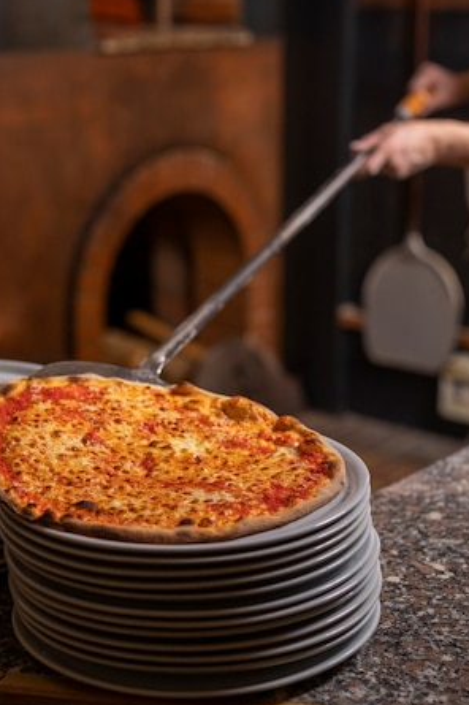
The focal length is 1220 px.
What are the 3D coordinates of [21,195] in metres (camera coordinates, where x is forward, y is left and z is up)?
(3.50, 0.61, 0.45)

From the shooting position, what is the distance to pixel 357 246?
4.29 m

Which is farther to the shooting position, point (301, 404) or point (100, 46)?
point (301, 404)

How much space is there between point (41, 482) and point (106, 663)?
192mm

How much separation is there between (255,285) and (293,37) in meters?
0.87

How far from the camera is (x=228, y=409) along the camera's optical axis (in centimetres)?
143

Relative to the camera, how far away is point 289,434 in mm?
1378

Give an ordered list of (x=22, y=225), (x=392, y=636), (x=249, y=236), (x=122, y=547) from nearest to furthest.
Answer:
(x=122, y=547) < (x=392, y=636) < (x=22, y=225) < (x=249, y=236)

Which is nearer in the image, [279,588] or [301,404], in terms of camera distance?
[279,588]

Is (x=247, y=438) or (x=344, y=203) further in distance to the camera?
(x=344, y=203)

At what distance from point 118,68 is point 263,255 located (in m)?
1.86

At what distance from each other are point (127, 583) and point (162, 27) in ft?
9.93

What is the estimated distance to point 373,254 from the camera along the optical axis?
4.25 meters

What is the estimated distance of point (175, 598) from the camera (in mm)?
1124

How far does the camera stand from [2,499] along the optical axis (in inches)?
46.2

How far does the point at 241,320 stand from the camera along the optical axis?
439cm

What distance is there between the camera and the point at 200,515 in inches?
45.9

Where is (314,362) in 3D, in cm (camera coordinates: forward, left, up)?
(447, -29, -3)

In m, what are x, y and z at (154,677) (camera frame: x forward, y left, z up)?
(1.19, 0.08, -0.32)

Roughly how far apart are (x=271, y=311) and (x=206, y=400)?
2.98m

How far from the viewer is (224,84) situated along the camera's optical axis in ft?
13.1

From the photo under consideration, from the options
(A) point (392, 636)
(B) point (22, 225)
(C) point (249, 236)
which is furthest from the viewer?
(C) point (249, 236)

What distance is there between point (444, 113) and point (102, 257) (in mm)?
1232
